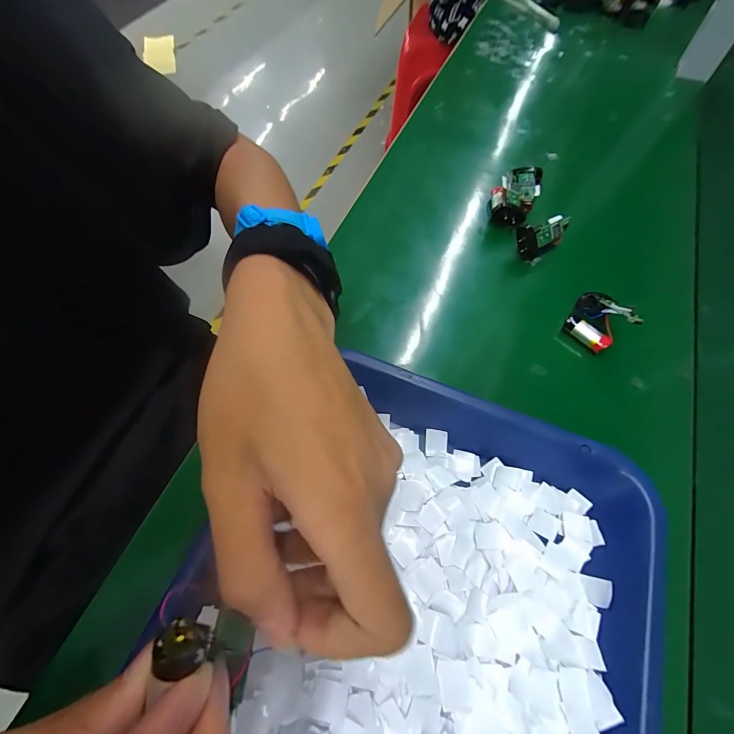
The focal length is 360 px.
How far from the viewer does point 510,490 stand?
246mm

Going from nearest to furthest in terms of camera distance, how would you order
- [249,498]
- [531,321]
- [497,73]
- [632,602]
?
[249,498] → [632,602] → [497,73] → [531,321]

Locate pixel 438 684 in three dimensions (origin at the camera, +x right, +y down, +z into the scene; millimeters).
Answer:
(36, 162, 183)

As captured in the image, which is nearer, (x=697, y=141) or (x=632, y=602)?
(x=632, y=602)

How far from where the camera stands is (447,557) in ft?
0.731

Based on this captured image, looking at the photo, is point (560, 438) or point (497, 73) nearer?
point (560, 438)

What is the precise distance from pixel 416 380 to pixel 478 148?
1.105ft

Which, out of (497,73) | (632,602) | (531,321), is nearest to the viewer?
(632,602)

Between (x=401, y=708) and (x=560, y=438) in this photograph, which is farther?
(x=560, y=438)

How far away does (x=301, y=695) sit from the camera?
0.592 ft

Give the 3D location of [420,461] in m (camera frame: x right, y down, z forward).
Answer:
(0.038, 0.067, 0.254)

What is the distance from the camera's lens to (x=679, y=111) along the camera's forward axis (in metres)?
0.508

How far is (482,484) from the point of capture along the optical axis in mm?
248

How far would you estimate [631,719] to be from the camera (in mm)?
176

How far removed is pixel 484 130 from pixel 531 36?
280 millimetres

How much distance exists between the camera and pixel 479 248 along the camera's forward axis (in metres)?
0.781

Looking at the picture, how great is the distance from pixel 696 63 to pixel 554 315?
451 millimetres

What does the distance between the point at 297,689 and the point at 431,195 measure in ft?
1.384

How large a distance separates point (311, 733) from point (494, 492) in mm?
163

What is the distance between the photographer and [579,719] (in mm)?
180

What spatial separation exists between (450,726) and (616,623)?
10.8 centimetres

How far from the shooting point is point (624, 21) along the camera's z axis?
591mm

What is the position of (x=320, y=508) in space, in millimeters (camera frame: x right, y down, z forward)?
(-14, 42, 107)
